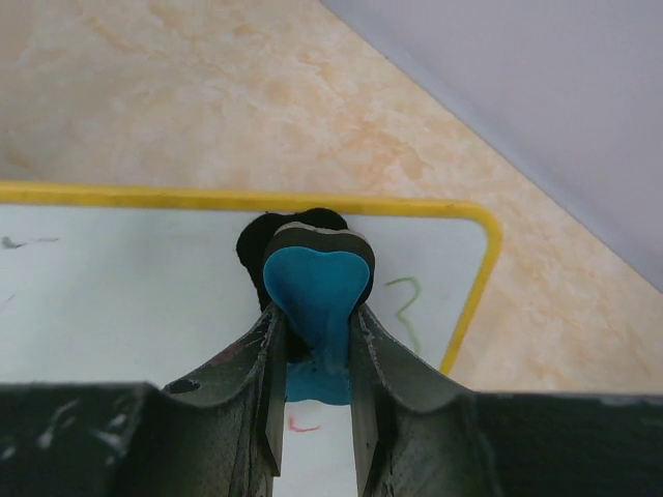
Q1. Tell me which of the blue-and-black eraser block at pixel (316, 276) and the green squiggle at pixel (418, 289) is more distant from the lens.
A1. green squiggle

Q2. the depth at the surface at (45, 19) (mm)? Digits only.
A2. 335

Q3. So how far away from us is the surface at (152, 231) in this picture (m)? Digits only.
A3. 0.125

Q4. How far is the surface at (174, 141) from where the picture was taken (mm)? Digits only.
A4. 329

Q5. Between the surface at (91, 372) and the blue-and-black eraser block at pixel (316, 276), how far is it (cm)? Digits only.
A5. 9.4

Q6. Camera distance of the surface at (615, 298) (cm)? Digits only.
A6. 38.5

